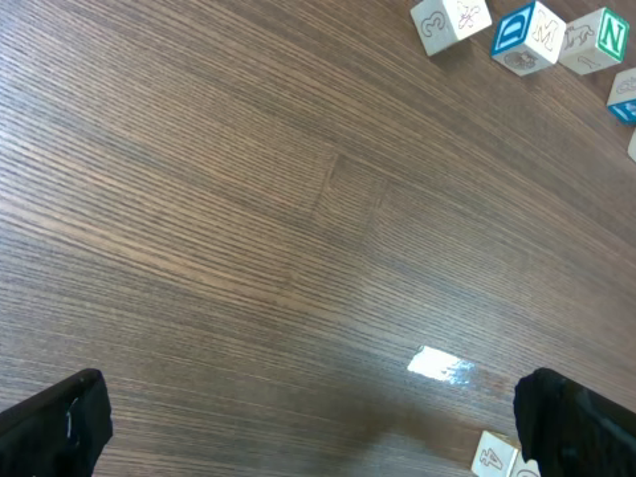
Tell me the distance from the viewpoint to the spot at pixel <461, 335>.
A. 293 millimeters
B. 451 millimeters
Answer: A
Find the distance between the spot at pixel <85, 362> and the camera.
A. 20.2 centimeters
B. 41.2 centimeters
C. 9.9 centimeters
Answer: A
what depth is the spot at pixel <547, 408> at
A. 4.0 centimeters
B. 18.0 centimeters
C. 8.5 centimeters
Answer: C
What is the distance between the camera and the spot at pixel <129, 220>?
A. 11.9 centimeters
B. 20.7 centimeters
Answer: B
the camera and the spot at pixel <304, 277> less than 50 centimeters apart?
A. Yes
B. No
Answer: A
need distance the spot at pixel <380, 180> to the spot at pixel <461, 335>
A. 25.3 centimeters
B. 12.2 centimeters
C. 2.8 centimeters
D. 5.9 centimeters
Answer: B
